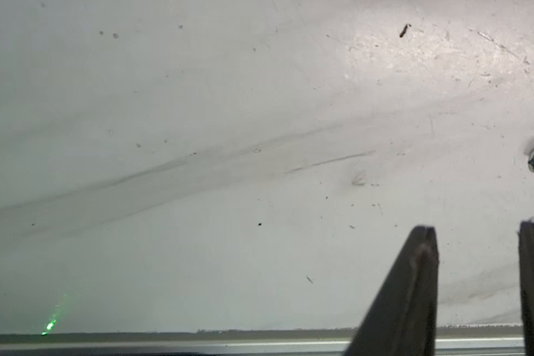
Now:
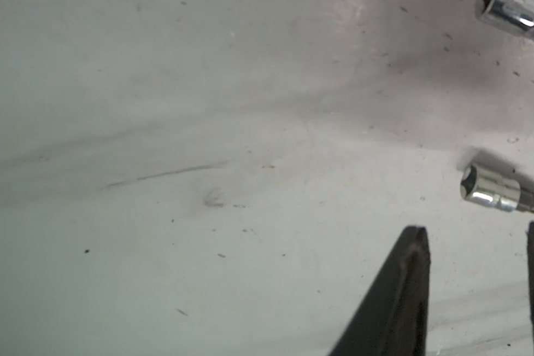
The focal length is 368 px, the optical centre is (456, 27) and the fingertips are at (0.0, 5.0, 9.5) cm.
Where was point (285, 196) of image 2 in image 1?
[407, 176]
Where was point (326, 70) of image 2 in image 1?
[451, 85]
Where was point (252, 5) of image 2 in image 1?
[416, 46]
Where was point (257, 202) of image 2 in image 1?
[387, 181]
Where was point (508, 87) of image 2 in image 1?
out of view
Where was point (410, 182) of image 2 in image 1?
[492, 164]
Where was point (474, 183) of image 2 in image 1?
out of view
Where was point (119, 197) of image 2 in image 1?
[296, 179]
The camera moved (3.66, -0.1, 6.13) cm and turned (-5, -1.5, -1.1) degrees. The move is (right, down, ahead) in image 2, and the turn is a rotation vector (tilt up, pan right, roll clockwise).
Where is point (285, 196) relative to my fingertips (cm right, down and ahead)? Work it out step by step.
Match in image 1: (407, 176)
Lens distortion: small
With the camera's turn undone = (407, 176) rotated by (5, 1.5, 1.1) degrees = (416, 139)
Disparity in x = 416 - 285 = 131 px
Pixels from centre = 416 - 456 = -40 px
Depth = (focal length * move right - pixels from centre * move ahead) / disparity = (368 * 3.66 - (-40) * 6.13) / 131 = (1346.88 - (-245.2)) / 131 = 1592.08 / 131 = 12.2 cm
Right of the camera ≈ -5.7 cm
Down from the camera ≈ 5.3 cm
From the fingertips = (right, down, depth) - fingertips = (-5.7, 5.3, 12.2) - (0.0, 5.0, 9.5) = (-5.7, 0.3, 2.7) cm
Is that point where the fingertips would close? no
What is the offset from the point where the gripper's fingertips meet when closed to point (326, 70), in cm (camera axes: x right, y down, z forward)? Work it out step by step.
Match in image 1: (451, 85)
Lens distortion: small
With the camera's turn undone = (451, 85) rotated by (5, 1.5, 1.1) degrees = (460, 52)
Disparity in x = 460 - 326 = 134 px
Pixels from centre = 460 - 456 = 4 px
Depth = (focal length * move right - pixels from centre * move ahead) / disparity = (368 * 3.66 - 4 * 6.13) / 134 = (1346.88 - 24.52) / 134 = 1322.36 / 134 = 9.9 cm
Right of the camera = (x - centre x) * depth / focal length = (326 - 456) * 9.9 / 368 = -3.5 cm
Down from the camera = (y - centre y) * depth / focal length = (70 - 27) * 9.9 / 368 = 1.2 cm
From the fingertips = (right, down, depth) - fingertips = (-3.5, 1.2, 9.9) - (0.0, 5.0, 9.5) = (-3.5, -3.8, 0.4) cm
Is that point where the fingertips would close? no
